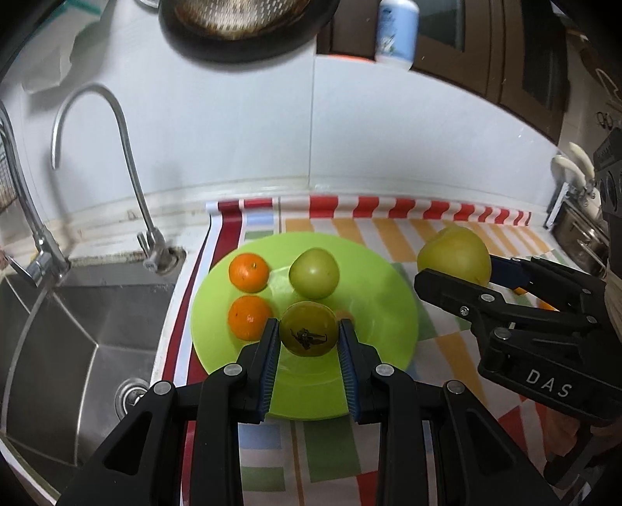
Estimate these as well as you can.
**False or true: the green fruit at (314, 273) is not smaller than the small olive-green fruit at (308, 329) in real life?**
true

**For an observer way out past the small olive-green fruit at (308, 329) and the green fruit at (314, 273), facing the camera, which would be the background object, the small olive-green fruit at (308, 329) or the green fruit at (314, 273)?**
the small olive-green fruit

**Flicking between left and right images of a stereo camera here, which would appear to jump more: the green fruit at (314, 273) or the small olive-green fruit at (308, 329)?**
the small olive-green fruit

